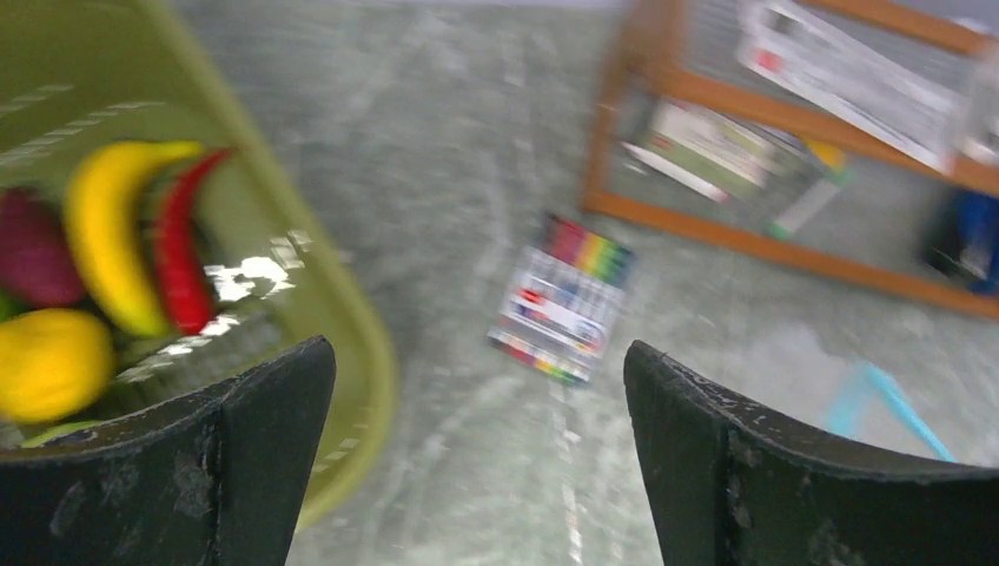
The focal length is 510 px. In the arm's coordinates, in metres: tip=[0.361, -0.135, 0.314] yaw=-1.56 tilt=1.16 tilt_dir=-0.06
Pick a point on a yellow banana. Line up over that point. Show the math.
Yellow banana: pixel (116, 171)
Spot straight below the gripper: (430, 398)
Gap right in the picture ~ -0.247 m
Gap up in the picture ~ 0.158 m
Picture right, in the arm's axes = (cos(yaw), sin(yaw)) = (cos(-1.56), sin(-1.56)) = (0.011, -1.000)
Picture up, in the arm's axes = (-sin(yaw), cos(yaw)) = (1.000, 0.011)
Move = gap right * picture right + gap up * picture up = -0.247 * (0.011, -1.000) + 0.158 * (1.000, 0.011) = (0.155, 0.249) m
Target = tip + move = (0.361, -0.135) + (0.155, 0.249) = (0.516, 0.114) m
Distance to move = sqrt(0.155**2 + 0.249**2) = 0.293 m
Lined up before moving (within 0.02 m)? 0.293 >= 0.02, so no
